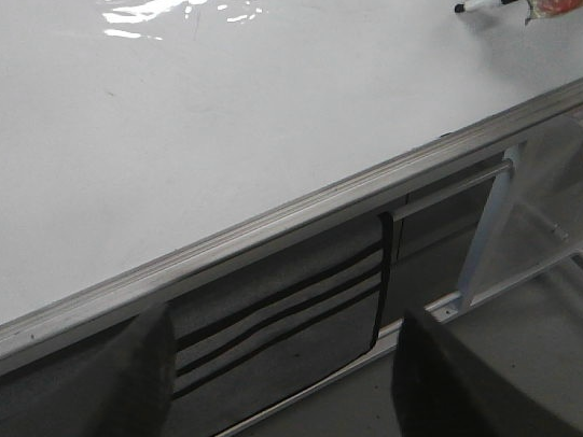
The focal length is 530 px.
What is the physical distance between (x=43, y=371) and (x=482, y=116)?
37.8cm

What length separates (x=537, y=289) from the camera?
1235 millimetres

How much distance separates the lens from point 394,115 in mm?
362

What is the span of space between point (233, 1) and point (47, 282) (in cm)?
19.5

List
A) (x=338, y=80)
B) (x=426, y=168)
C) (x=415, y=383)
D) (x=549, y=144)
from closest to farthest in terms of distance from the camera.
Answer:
(x=415, y=383)
(x=338, y=80)
(x=426, y=168)
(x=549, y=144)

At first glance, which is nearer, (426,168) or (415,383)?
(415,383)

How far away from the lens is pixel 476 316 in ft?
3.939

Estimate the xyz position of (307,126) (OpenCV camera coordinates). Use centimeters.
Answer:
(1.0, -6.0, 34.2)

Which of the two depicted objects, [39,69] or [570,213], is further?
[570,213]

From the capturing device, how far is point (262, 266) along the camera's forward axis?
1.459ft

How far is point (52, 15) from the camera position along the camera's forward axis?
0.894 ft

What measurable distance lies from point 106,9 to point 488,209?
1.454ft

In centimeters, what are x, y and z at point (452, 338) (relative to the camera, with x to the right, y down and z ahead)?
(3.0, 2.2, 10.0)

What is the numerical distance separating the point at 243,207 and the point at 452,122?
0.536 ft

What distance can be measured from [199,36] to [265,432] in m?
0.926

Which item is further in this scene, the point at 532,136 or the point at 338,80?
the point at 532,136

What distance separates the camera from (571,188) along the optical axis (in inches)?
24.98

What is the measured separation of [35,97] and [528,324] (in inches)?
45.55

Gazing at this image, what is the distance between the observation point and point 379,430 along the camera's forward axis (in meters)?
1.057

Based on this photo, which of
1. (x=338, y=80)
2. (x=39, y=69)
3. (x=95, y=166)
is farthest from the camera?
(x=338, y=80)

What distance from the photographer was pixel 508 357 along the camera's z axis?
1145 mm

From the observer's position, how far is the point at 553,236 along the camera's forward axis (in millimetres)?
730

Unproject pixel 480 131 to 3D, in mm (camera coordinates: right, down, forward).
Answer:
(138, -64, 389)
